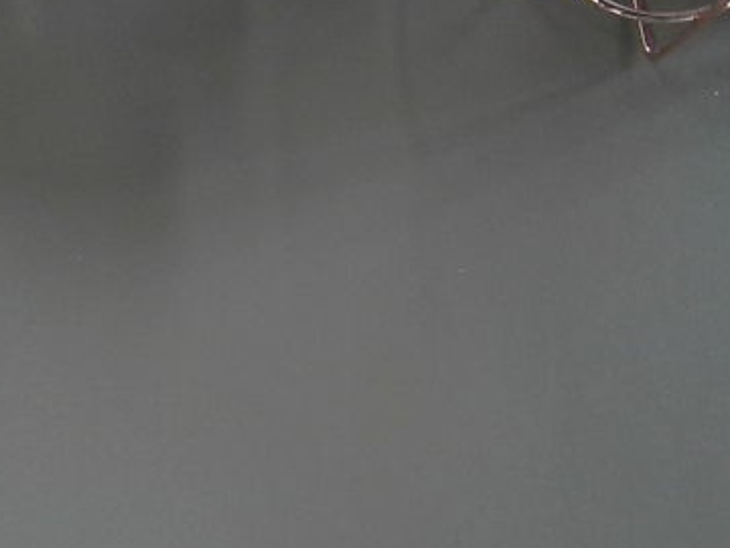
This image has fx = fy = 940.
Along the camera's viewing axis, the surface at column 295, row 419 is 381mm out.
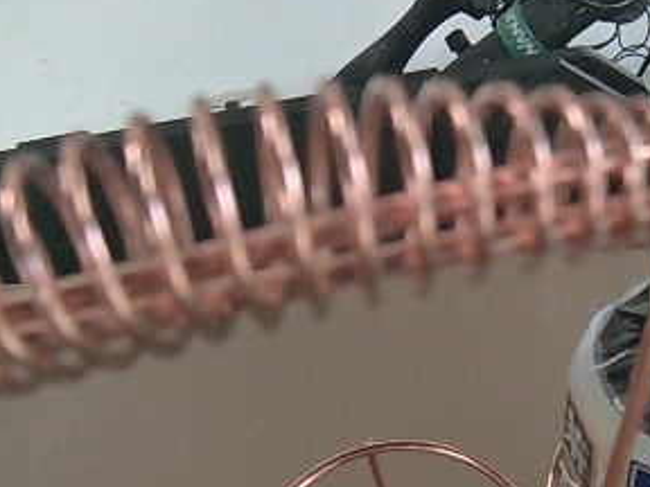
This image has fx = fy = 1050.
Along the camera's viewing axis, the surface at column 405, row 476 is 414mm out.
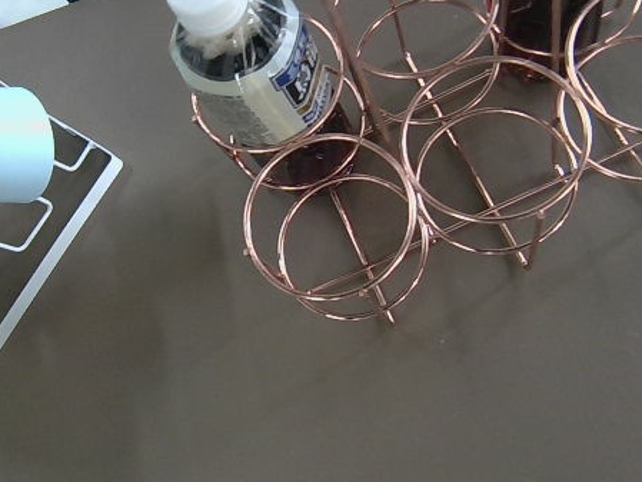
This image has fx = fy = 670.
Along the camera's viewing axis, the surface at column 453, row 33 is 464mm out.
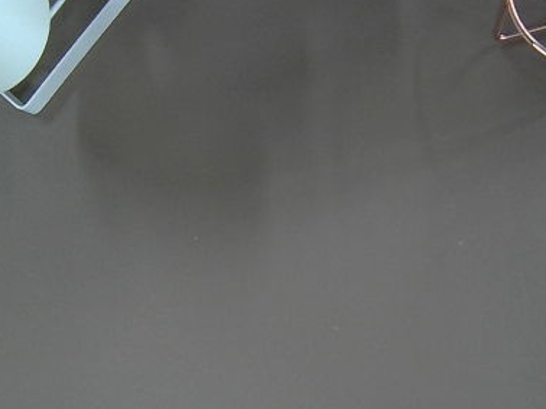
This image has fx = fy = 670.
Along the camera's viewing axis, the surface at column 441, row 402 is 370mm out.
